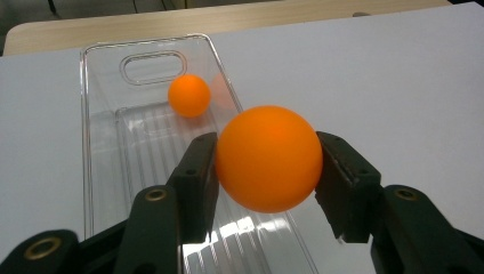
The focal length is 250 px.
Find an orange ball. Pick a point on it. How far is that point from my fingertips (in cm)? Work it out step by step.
Where the fingertips would meet: pixel (263, 153), depth: about 11.4 cm
Orange ball: pixel (188, 90), depth: about 22.5 cm
Forward = object depth - fingertip depth = 22.5 - 11.4 = 11.1 cm
Right of the fingertips: about -5.8 cm
Down from the fingertips: about -5.0 cm
Distance = sqrt(forward^2 + right^2 + down^2) = sqrt(11.1^2 + (-5.8)^2 + (-5.0)^2) = 13.5 cm
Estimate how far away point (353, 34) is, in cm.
37.4
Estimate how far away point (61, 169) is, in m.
0.211
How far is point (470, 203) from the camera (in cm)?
23.6
